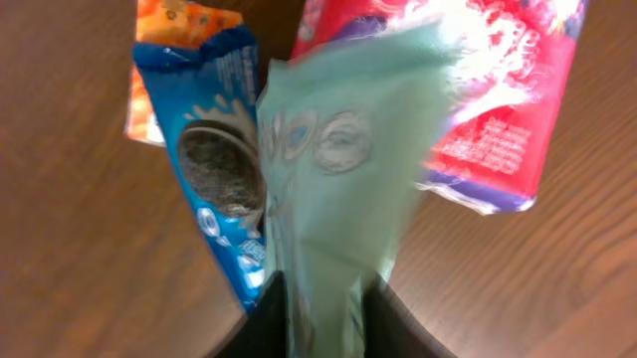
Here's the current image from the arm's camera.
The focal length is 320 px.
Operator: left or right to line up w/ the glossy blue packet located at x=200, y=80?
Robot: Left.
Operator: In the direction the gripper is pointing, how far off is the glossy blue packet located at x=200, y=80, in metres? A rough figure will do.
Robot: 0.09 m.
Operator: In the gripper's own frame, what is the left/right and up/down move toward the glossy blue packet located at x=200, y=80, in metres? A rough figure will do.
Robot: 0.06 m left, 0.05 m up.
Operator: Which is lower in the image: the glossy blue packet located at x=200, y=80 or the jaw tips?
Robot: The jaw tips.
